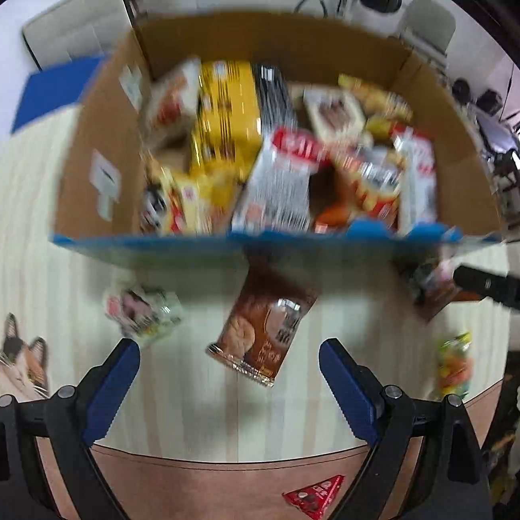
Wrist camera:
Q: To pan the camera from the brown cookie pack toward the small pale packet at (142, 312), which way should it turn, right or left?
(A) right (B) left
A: B
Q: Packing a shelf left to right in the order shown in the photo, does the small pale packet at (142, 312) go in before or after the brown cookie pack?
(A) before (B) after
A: A
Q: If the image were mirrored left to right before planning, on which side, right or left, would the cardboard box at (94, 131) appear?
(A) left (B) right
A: B
